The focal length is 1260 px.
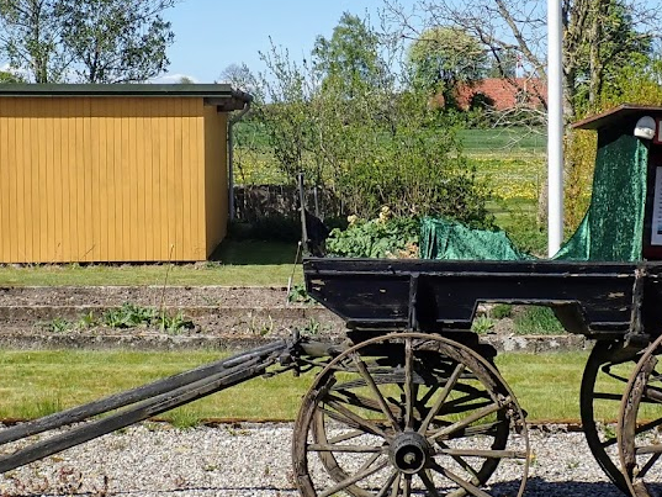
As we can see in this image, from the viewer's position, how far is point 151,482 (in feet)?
26.8

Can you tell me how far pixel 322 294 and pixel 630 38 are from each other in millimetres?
17334

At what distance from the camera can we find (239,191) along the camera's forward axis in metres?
25.9

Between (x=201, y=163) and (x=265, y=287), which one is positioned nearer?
(x=265, y=287)

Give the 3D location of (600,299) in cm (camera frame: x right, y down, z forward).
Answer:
(138, 26, 640)

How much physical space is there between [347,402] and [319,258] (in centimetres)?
91

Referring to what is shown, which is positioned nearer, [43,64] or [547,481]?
[547,481]

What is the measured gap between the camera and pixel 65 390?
1108cm

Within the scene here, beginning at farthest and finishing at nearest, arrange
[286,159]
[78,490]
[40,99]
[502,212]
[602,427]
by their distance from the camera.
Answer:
[502,212], [286,159], [40,99], [602,427], [78,490]

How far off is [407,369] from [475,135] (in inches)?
1473

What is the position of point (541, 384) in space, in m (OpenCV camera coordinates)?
(1.87, 1.21, 11.13)

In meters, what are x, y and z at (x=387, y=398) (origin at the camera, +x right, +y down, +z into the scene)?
(0.31, 0.83, 6.98)

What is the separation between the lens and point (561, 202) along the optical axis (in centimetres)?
1401

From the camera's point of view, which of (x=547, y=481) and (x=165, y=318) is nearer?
(x=547, y=481)

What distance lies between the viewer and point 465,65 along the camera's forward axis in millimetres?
23423

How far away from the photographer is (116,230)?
68.2ft

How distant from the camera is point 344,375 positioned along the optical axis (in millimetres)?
9198

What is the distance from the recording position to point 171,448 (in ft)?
29.9

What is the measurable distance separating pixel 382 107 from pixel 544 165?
3.20 meters

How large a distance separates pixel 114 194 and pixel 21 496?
43.7 ft

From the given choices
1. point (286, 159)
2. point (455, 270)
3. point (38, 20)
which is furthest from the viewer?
point (38, 20)

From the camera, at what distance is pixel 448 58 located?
899 inches

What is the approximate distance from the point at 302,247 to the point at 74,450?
117 inches
